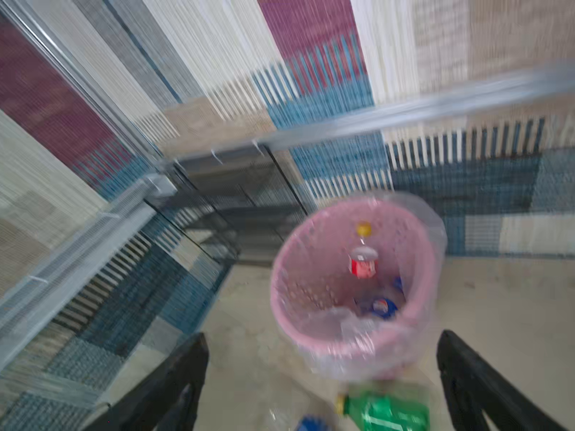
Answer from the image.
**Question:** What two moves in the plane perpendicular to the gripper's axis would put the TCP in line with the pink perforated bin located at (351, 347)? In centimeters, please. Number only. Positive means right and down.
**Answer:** [+3.7, +17.7]

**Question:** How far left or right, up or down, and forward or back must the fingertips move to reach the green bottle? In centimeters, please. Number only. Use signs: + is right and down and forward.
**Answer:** [+10.0, +37.4, +16.0]

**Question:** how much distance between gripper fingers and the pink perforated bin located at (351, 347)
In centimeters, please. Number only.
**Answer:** 22.2

